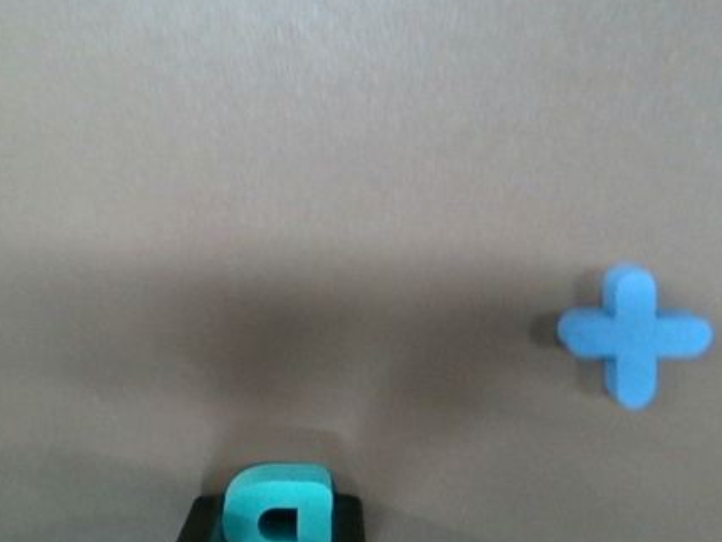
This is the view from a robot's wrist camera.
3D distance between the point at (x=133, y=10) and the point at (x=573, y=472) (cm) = 14.2
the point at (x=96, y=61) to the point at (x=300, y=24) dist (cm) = 4.4
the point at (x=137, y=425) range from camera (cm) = 15.0
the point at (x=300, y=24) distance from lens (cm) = 13.5
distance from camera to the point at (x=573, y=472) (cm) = 15.5
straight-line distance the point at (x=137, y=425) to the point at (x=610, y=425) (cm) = 11.0
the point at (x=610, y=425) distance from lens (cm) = 15.3
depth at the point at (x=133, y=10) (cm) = 13.3
